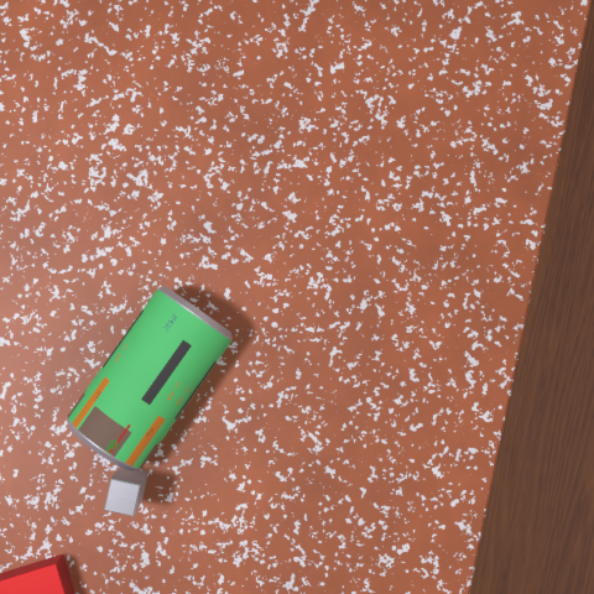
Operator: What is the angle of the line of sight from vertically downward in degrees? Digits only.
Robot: 5
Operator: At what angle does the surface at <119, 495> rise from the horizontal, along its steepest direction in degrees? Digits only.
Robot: 0
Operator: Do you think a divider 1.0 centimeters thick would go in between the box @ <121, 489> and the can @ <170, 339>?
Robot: Nope.
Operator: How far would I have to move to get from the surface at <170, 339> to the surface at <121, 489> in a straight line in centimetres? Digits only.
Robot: 11.0
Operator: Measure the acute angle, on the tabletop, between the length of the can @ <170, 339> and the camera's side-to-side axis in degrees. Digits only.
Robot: 55
